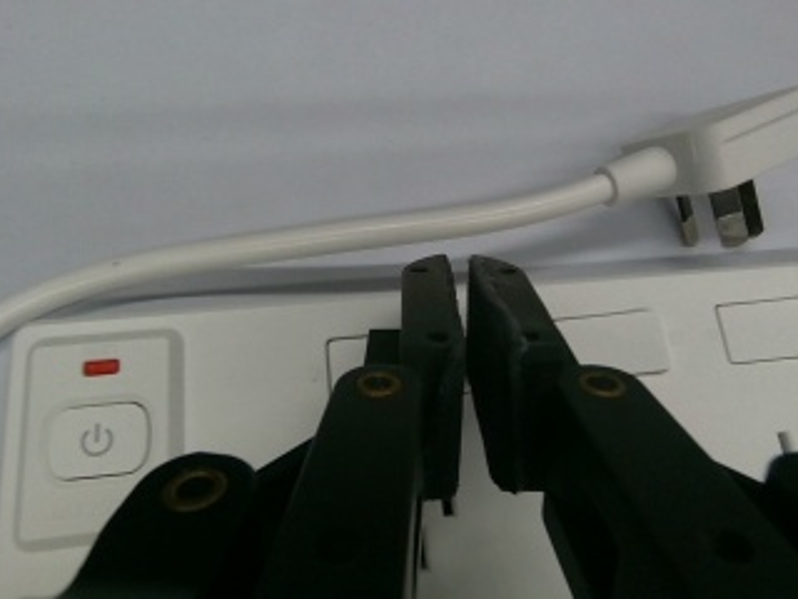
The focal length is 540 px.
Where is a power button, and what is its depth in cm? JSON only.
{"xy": [100, 433], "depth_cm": 10.1}
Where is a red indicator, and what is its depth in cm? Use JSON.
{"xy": [96, 368], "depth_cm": 10.4}
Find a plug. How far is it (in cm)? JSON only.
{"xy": [726, 143], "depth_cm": 12.4}
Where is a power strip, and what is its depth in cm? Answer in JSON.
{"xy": [786, 355], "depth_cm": 12.1}
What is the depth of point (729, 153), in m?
0.125
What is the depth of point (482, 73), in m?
0.164
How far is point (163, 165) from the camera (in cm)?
14.6
